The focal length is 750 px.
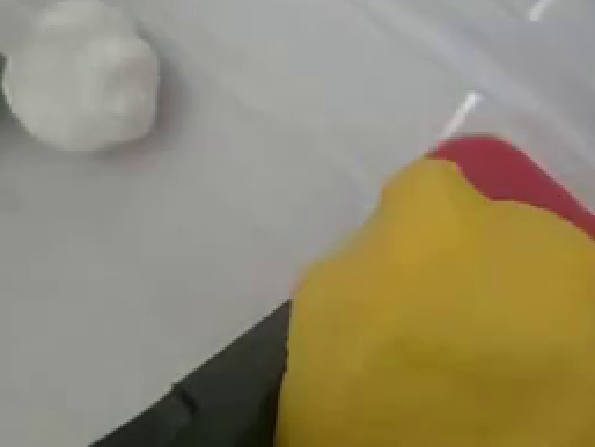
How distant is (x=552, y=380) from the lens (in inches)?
2.86

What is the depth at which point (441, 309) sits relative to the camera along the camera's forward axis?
0.251ft

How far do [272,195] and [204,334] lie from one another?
57 mm

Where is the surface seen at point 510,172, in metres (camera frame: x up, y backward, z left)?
(0.014, -0.194, -0.057)

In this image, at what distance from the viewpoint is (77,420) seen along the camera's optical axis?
0.987 feet

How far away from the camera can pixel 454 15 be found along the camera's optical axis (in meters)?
0.265

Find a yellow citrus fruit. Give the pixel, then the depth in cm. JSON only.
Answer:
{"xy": [468, 394], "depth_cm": 7.3}

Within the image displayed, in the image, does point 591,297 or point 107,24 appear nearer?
point 591,297

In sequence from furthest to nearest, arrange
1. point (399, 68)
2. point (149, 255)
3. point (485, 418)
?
1. point (149, 255)
2. point (399, 68)
3. point (485, 418)

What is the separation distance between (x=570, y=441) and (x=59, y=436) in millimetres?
266

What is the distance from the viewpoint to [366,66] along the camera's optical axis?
27.4 centimetres

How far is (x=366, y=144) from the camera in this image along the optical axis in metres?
0.272

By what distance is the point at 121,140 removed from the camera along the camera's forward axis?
0.929 ft

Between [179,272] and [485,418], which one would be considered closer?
[485,418]

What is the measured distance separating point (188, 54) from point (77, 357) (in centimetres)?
12.4

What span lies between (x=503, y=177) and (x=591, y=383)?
12.7 centimetres

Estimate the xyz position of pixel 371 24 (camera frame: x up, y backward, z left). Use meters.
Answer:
(0.074, -0.274, -0.028)

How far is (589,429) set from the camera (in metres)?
0.071
